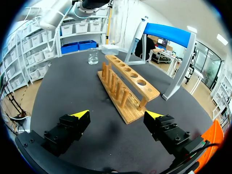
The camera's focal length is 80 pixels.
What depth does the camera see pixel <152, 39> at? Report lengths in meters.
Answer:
2.538
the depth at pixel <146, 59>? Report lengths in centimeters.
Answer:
160.1
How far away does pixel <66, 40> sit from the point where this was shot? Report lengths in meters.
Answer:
1.532
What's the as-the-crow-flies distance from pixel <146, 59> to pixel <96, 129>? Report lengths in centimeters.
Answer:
175.8
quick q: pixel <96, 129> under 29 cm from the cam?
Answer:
yes
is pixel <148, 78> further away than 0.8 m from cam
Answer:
no
